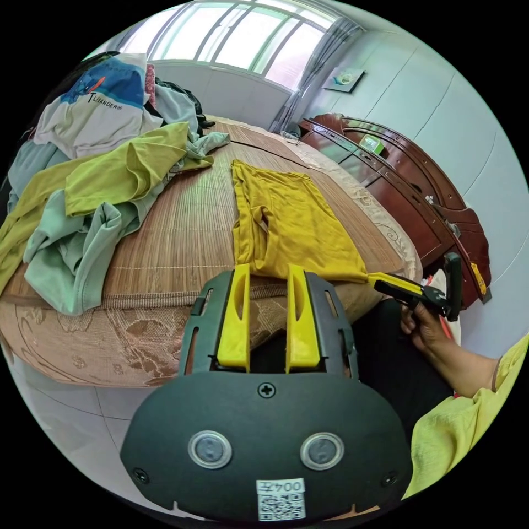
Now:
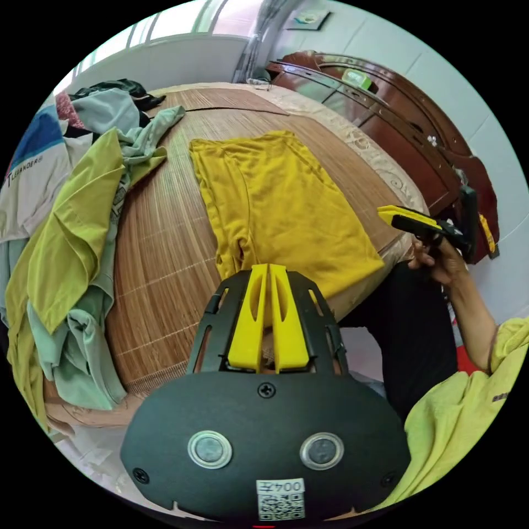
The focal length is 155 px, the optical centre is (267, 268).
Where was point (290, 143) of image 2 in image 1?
[306, 183]
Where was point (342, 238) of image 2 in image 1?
[337, 249]
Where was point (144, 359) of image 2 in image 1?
[140, 279]
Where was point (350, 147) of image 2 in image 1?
[355, 202]
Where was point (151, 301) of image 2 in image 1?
[172, 240]
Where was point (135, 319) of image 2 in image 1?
[151, 247]
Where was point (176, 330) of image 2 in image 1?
[185, 266]
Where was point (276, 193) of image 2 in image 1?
[290, 210]
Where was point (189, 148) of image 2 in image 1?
[230, 164]
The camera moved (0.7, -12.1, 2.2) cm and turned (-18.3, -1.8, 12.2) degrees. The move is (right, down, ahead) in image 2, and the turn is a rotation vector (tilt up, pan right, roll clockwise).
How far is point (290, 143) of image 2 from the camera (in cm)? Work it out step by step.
In image 1: (306, 183)
Lens distortion: too large to triangulate
Estimated depth ≈ 36.4 cm
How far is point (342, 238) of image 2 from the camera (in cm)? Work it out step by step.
In image 1: (337, 249)
Lens distortion: too large to triangulate
Estimated depth ≈ 29.5 cm
